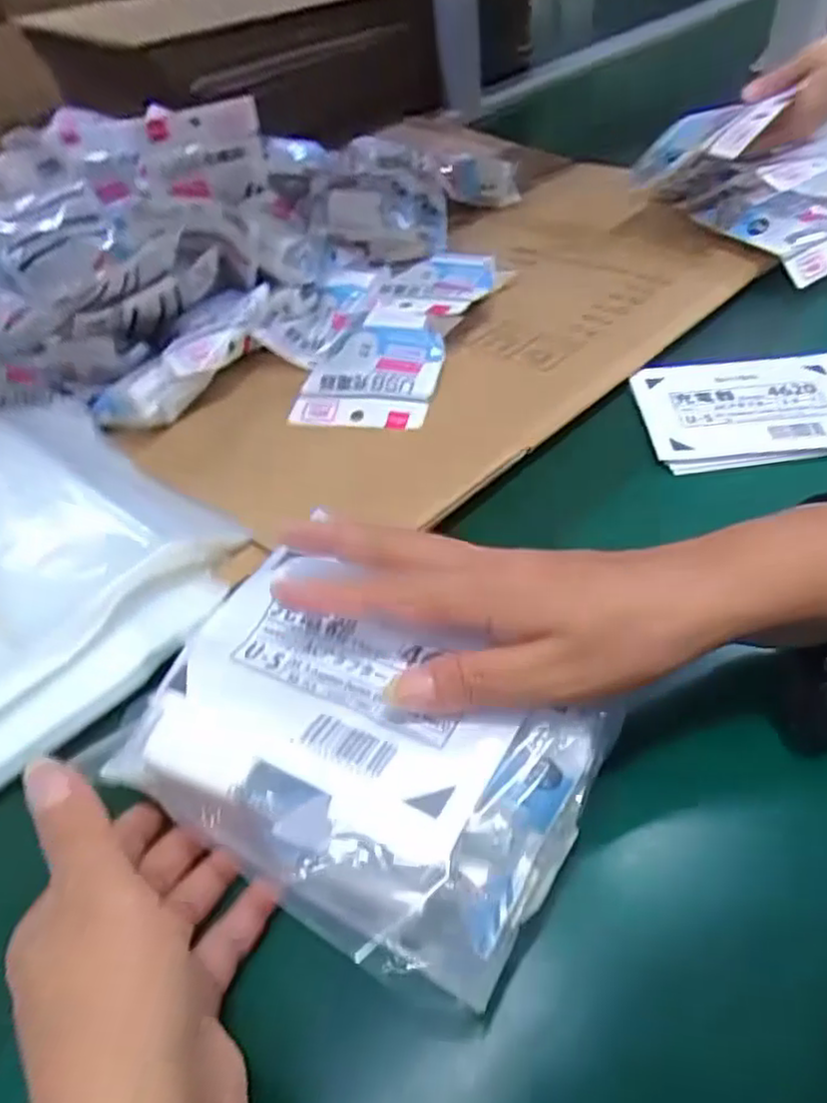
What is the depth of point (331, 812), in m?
0.252
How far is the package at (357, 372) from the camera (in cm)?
49.7
